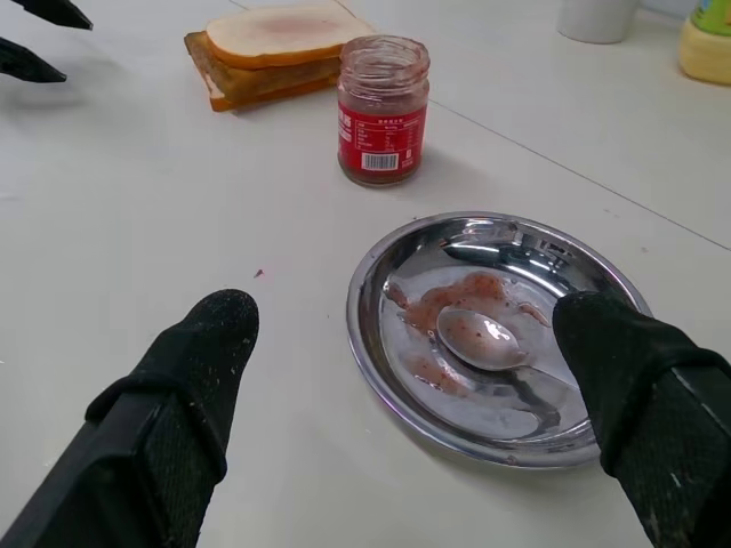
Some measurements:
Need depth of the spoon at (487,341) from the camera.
approximately 21.5 centimetres
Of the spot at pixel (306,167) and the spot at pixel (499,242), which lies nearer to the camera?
the spot at pixel (499,242)
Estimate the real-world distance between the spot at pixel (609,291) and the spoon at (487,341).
approximately 6.8 centimetres
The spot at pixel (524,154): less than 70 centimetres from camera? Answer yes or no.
yes
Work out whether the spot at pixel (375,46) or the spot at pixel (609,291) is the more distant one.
the spot at pixel (375,46)
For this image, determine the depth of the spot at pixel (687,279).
approximately 25.6 centimetres
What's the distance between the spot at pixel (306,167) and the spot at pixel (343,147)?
approximately 3.5 centimetres
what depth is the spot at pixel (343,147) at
approximately 30.2 centimetres
